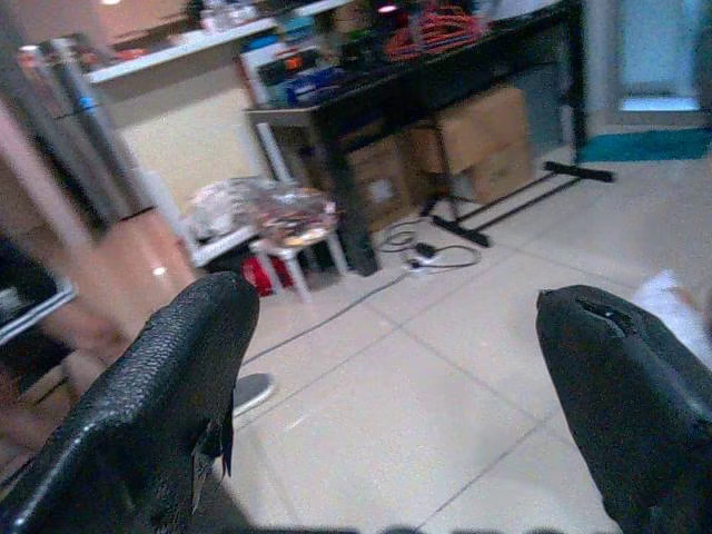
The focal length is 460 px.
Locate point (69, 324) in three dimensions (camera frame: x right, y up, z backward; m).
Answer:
(-0.668, -0.133, -1.036)

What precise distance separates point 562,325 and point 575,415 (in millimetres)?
18

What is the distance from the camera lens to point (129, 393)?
6.1 centimetres

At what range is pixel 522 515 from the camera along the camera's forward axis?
2.888 ft

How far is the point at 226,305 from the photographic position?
83mm

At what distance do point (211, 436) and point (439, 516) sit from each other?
994 mm

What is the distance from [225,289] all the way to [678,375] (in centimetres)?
7.5

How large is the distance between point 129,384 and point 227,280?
0.032m

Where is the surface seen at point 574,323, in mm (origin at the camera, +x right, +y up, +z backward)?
(40, -11, -84)

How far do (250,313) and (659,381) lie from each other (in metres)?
0.074

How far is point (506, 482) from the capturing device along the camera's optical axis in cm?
93.9

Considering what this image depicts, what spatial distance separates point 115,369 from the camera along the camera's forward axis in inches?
2.60

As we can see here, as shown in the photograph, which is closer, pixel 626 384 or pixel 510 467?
pixel 626 384

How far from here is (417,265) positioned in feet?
5.368

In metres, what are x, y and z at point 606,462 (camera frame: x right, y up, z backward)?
(0.043, -0.034, -0.079)

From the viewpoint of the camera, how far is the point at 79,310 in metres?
1.068

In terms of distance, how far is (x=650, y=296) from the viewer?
0.766 m

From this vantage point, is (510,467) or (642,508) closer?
(642,508)

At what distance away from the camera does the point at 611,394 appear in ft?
0.246

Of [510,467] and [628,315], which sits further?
[510,467]
